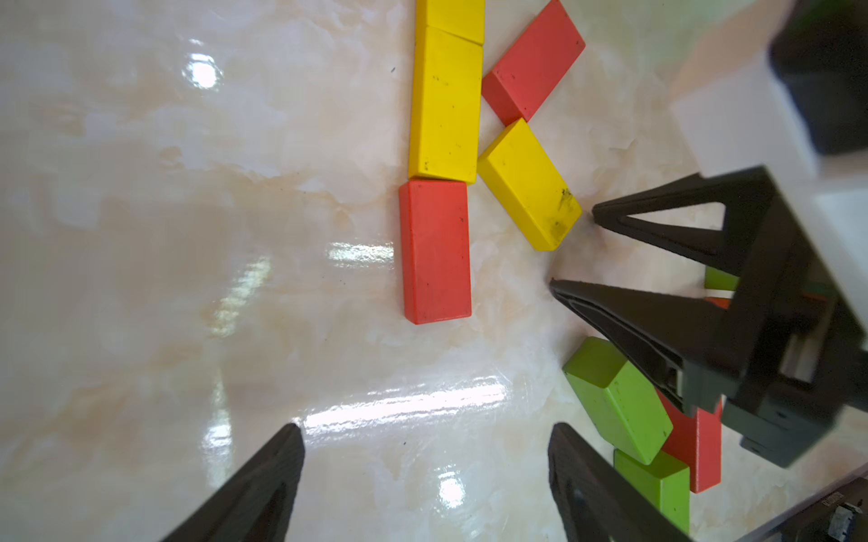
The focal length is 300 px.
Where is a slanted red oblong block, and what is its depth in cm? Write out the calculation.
Location: (533, 58)
Endpoints: (495, 112), (572, 23)
Apparent size = √((572 − 495)² + (112 − 23)²) = 118 px
Actual size ≈ 6.2 cm
Depth = focal length × actual size / apparent size = 300 × 6.2 / 118 = 15.8 cm
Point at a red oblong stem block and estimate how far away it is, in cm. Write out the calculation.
Location: (436, 251)
Endpoints: (402, 252), (469, 250)
Apparent size = √((469 − 402)² + (252 − 250)²) = 67 px
Actual size ≈ 3.1 cm
Depth = focal length × actual size / apparent size = 300 × 3.1 / 67 = 13.9 cm
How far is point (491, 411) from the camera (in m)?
0.167
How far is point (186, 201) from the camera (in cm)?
11.2
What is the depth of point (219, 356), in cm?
11.7
